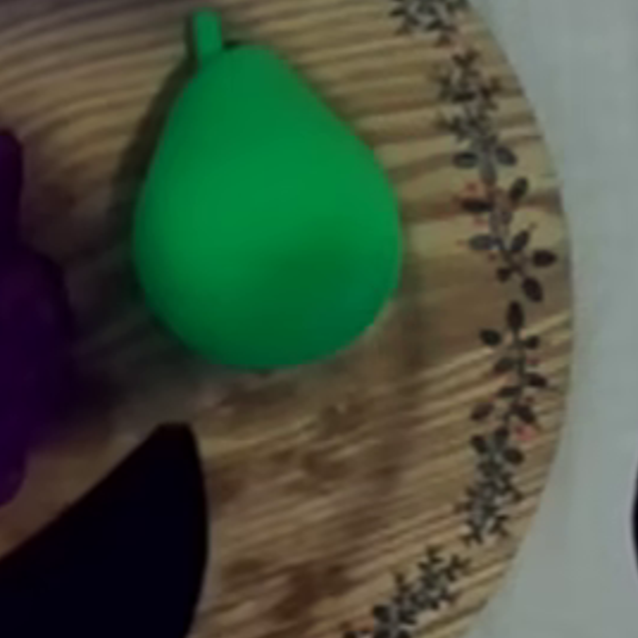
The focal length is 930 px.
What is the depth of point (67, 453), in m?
0.262
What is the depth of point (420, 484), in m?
0.297
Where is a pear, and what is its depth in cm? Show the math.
Location: (265, 208)
Opposite edges: (229, 366), (312, 90)
Span in the image = √((312 - 229)² + (366 - 90)²) = 288 px
Physical span ≈ 7.4 cm
Distance from the camera = focal length · physical span / span in the image = 930 · 7.4 / 288 = 23.9 cm
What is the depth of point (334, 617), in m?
0.294
